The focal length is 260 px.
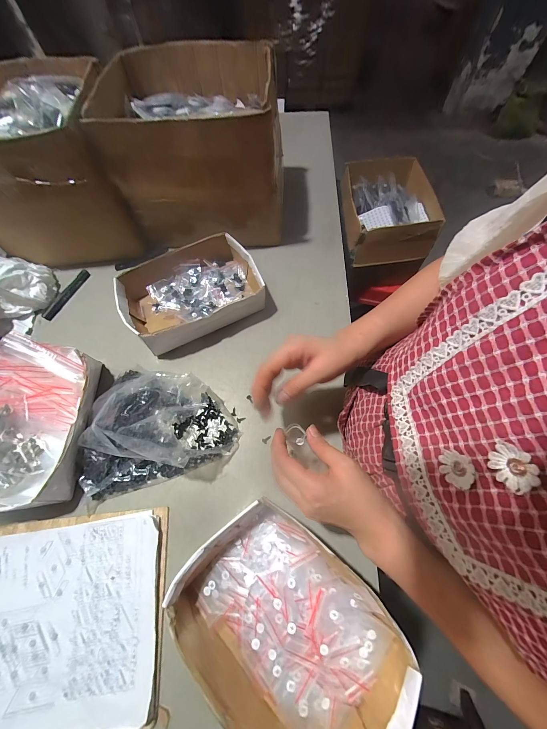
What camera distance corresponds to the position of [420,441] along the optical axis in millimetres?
220

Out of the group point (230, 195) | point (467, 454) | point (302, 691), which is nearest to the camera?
point (467, 454)

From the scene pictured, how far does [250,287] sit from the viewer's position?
0.551 metres

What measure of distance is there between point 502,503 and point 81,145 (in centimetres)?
69.3

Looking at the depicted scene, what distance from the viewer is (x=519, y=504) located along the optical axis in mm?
162

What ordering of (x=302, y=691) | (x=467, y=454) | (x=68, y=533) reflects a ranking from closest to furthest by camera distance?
1. (x=467, y=454)
2. (x=302, y=691)
3. (x=68, y=533)

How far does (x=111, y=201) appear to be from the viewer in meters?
0.504

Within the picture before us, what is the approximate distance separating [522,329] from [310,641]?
402 mm

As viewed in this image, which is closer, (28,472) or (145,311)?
(28,472)

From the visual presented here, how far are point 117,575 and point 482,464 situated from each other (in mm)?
443

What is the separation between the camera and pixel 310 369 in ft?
0.988

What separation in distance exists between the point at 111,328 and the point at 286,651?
22.26 inches

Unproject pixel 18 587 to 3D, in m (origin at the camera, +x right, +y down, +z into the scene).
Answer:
(-0.333, 0.291, 0.345)

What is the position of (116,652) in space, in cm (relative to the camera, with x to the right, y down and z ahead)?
(-19.0, 34.7, 31.9)

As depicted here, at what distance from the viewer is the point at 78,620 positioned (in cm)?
33.3

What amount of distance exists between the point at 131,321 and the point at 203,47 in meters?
0.600

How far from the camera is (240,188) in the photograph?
1.635ft

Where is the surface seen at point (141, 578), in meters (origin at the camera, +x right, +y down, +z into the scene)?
(-0.175, 0.285, 0.351)

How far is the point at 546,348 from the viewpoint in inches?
6.02

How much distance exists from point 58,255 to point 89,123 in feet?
0.944

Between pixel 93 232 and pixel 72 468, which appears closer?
pixel 72 468

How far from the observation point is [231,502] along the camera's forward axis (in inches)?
15.37

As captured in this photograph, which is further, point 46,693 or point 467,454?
point 46,693
